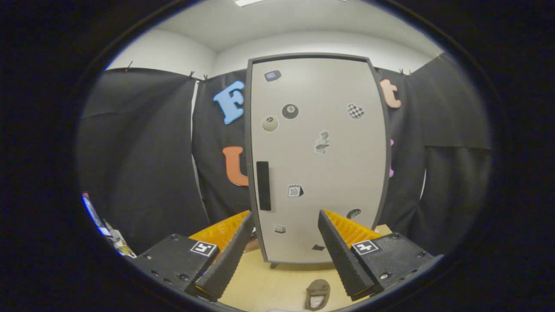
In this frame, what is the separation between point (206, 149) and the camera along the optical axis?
939mm

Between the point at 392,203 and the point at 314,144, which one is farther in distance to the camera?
the point at 392,203

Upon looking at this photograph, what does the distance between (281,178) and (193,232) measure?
1021mm

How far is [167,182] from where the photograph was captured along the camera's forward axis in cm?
73.0

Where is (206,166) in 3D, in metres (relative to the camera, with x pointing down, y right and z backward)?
(0.088, -0.523, -0.933)

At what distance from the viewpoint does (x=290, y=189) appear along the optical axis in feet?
1.133

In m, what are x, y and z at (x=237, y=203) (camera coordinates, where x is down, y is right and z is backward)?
(0.370, -0.272, -0.875)

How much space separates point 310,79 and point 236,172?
29.56 inches

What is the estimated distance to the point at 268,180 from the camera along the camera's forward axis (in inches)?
13.77

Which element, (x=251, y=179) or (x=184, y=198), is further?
(x=184, y=198)

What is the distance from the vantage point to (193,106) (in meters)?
0.965

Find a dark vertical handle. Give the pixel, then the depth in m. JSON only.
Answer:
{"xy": [263, 185], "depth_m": 0.353}

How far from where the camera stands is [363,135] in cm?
29.9

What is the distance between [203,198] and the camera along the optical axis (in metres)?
0.958

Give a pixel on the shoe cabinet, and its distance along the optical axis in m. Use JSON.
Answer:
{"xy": [316, 160], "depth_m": 0.328}

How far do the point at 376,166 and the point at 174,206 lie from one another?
1149 mm

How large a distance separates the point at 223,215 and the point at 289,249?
735 millimetres

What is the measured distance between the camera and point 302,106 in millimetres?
325

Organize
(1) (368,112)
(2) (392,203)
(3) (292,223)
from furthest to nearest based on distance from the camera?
1. (2) (392,203)
2. (3) (292,223)
3. (1) (368,112)
